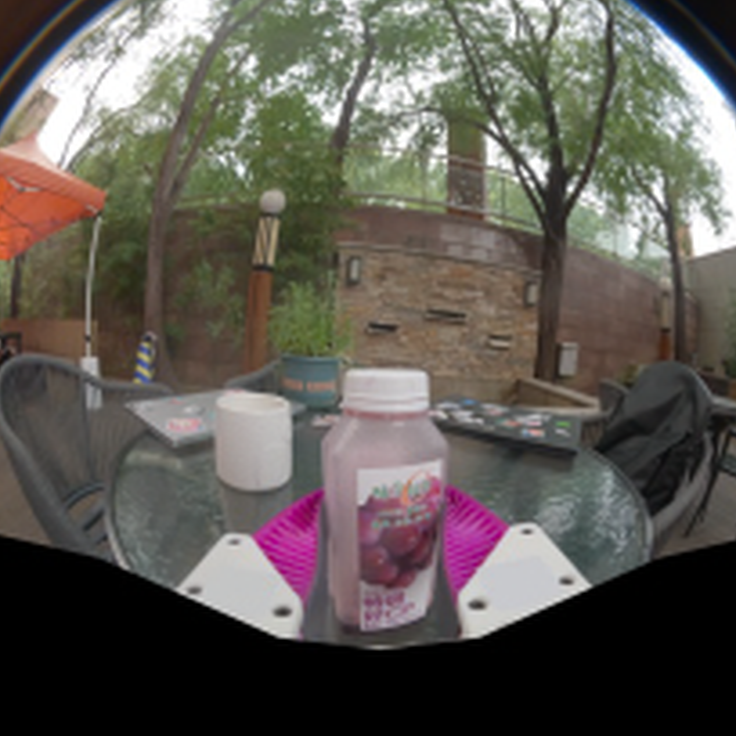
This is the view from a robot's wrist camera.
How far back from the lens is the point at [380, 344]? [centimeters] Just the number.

357.8

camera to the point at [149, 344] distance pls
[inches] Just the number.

102.4

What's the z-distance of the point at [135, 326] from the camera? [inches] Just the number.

114.3

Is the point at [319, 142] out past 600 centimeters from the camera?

Nope.

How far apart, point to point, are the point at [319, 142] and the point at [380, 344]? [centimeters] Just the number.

244.9

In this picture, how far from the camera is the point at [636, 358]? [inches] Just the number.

158.6

